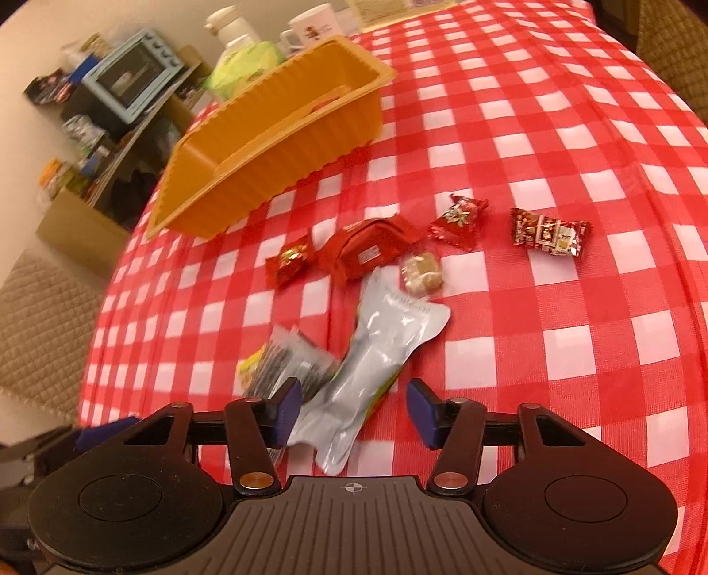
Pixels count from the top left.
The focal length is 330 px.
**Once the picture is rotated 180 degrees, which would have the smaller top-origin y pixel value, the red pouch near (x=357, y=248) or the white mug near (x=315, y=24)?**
the red pouch

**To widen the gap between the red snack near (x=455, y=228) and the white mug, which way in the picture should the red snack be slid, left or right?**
right

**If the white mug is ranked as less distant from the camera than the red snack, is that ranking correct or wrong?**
wrong

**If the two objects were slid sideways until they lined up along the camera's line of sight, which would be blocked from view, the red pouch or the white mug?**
the white mug

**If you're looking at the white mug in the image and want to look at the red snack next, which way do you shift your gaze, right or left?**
right

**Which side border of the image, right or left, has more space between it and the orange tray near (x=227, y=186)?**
right

